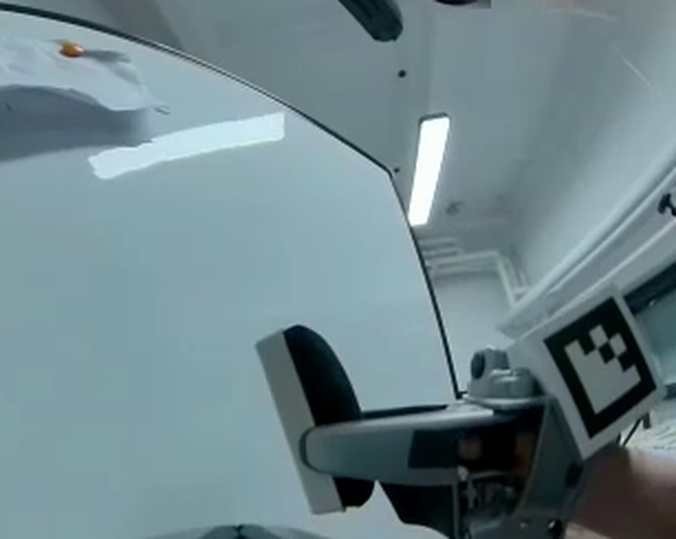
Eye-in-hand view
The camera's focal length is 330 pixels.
* **shallower of the spot at x=357, y=529 and the spot at x=516, y=267:** the spot at x=357, y=529
* **depth of the whiteboard at x=12, y=377:** 14.7 cm
* **distance camera to the eraser at x=311, y=421:** 17.0 cm
* **the spot at x=216, y=456 to the eraser at x=311, y=421 straight line:** 12.6 cm
* **real distance the whiteboard at x=12, y=377 to the spot at x=12, y=509:** 9.4 cm
* **the spot at x=221, y=520 to the spot at x=357, y=529 straight line:** 17.5 cm
